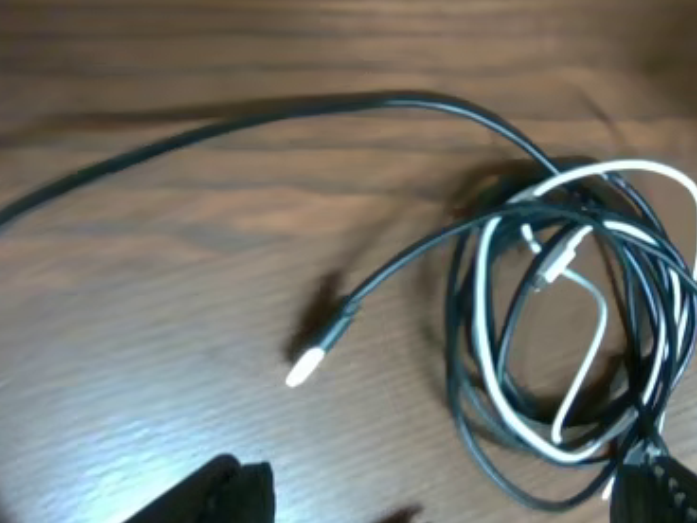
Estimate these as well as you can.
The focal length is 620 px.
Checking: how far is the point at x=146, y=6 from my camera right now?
8.4 in.
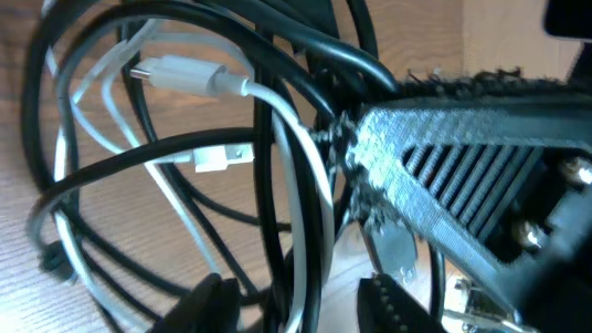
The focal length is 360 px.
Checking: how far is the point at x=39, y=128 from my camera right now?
8.4 in.
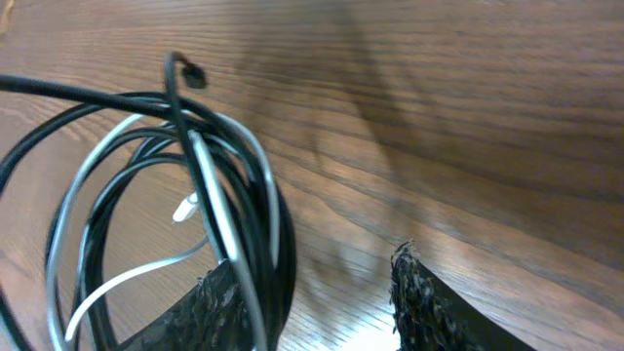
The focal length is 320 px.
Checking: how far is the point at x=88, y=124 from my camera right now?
14.7 in.
